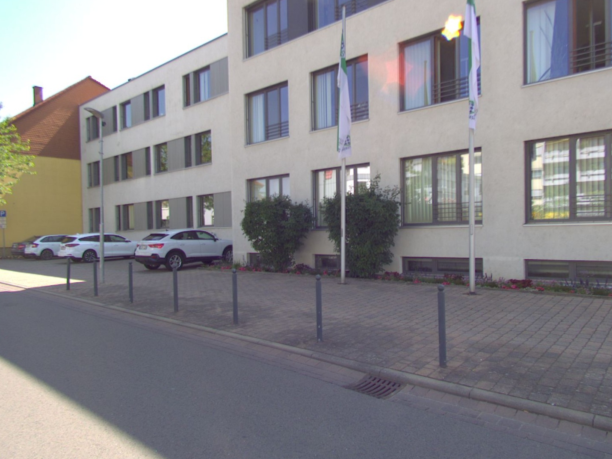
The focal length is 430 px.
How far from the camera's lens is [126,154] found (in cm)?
2822

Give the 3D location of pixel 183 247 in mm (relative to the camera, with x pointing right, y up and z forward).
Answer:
(-4716, -696, 16616)

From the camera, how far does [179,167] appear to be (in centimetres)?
2412

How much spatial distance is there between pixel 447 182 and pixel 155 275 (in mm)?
10598

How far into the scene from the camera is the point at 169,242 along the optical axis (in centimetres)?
1628

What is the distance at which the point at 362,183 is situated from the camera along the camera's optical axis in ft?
45.0

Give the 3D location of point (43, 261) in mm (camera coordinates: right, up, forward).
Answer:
(-15219, -1784, 25073)

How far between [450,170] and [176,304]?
800cm

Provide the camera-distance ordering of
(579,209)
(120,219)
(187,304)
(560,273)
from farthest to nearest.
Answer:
(120,219)
(560,273)
(579,209)
(187,304)

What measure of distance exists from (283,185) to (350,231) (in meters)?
5.38

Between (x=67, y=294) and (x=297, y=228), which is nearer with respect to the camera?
(x=67, y=294)

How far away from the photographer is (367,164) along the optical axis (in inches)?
520

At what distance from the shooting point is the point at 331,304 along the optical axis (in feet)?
27.9

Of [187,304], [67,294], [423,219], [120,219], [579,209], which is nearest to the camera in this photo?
[187,304]

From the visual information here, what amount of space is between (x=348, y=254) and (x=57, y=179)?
28.2m

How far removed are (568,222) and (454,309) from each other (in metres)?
4.35

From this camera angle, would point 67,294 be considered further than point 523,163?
Yes

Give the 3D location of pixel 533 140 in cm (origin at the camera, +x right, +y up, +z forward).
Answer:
(546, 207, 1014)

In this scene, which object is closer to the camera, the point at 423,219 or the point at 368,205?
the point at 368,205

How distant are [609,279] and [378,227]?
206 inches

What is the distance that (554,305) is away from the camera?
751 centimetres

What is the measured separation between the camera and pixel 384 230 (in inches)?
438

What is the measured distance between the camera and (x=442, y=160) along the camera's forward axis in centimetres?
1198
